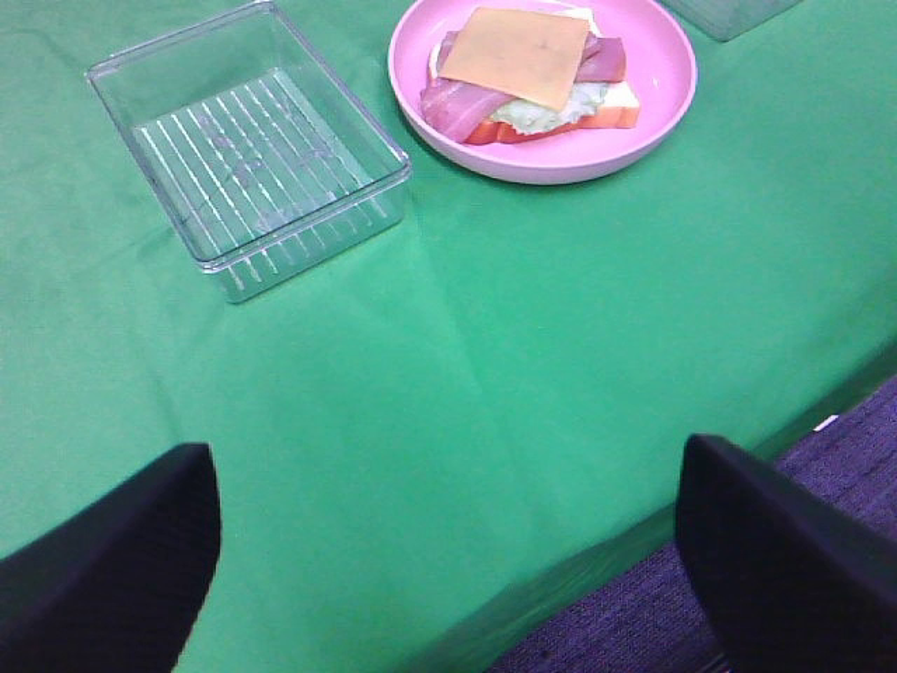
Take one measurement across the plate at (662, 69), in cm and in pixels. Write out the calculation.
Physical size: about 19.9 cm
Opposite edges: (394, 91), (693, 91)
Size in pixels = 693 - 394 = 299 px
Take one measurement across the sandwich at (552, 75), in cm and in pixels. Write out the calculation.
Physical size: about 13.3 cm
Opposite edges: (428, 75), (624, 75)
Size in pixels = 624 - 428 = 196 px
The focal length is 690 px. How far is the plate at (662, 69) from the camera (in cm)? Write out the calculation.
Distance = focal length * physical size / size in pixels = 690 * 19.9 / 299 = 45.9 cm
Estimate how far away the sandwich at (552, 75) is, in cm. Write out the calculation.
Distance = focal length * physical size / size in pixels = 690 * 13.3 / 196 = 46.8 cm
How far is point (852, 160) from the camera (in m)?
0.470
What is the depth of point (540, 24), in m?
0.490
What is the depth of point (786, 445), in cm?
39.4
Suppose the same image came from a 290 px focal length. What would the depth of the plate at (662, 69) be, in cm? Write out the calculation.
Distance = focal length * physical size / size in pixels = 290 * 19.9 / 299 = 19.3 cm
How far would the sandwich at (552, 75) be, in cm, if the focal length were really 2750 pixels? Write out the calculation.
Distance = focal length * physical size / size in pixels = 2750 * 13.3 / 196 = 186.6 cm
